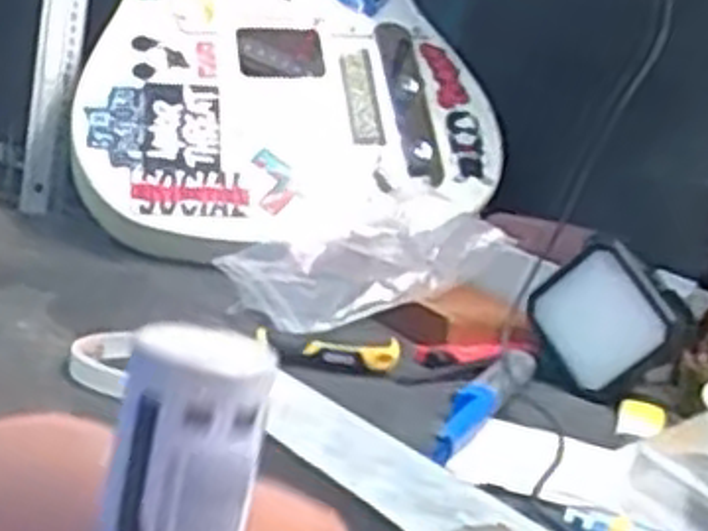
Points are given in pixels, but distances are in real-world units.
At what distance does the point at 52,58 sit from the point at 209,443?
2.797 ft

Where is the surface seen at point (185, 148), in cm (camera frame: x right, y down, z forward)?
(-12.4, -8.7, 85.5)

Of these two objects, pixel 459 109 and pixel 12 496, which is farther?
pixel 459 109

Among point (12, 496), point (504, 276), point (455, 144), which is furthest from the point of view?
point (455, 144)

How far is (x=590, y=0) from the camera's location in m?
1.123

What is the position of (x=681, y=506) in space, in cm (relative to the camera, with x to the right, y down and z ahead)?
(13.3, 9.9, 51.1)

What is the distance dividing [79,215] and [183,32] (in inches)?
6.63

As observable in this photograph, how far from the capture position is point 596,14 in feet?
3.722

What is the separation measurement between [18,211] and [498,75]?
609 millimetres

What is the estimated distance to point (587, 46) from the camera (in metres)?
1.165

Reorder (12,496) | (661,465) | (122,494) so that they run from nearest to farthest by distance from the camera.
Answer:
(122,494), (12,496), (661,465)

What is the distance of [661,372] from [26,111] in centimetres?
54.5

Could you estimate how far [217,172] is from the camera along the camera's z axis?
850mm

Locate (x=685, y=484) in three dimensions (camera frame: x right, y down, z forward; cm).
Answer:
(13.5, 9.0, 51.0)

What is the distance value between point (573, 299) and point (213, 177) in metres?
0.287

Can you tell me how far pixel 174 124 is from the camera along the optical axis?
2.823 ft

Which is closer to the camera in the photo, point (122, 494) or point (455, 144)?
point (122, 494)

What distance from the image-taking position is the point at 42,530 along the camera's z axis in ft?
0.469

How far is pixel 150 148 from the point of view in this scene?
850 mm

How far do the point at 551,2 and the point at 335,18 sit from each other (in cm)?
30.4

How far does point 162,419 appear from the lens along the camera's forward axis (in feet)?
0.367

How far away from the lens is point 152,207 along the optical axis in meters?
0.821

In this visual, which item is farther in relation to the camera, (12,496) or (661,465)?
(661,465)
